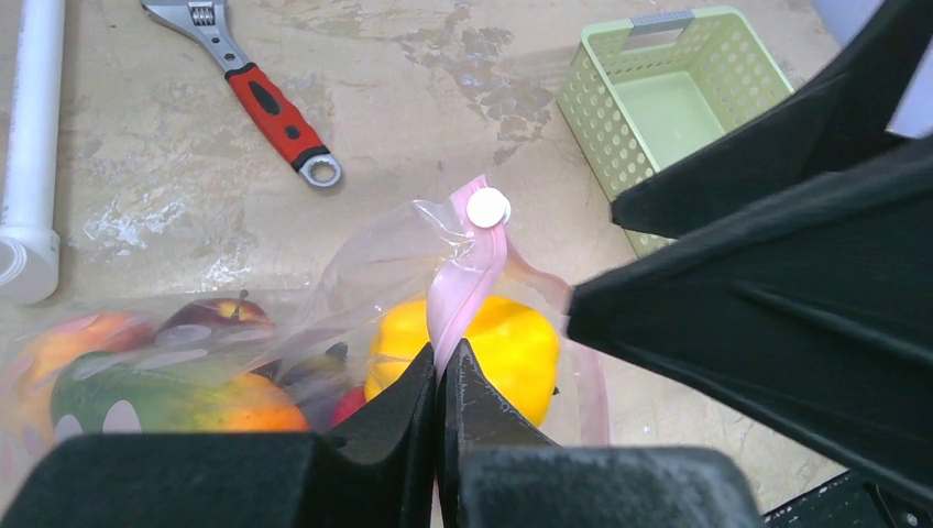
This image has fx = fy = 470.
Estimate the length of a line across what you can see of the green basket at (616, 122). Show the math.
Actual size ≈ 22.0 cm
Edges: (571, 129), (752, 28)
Size in the image = √((752 - 571)² + (129 - 28)²) = 207 px
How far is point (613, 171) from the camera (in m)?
0.442
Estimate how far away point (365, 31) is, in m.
0.467
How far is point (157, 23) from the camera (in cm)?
41.3
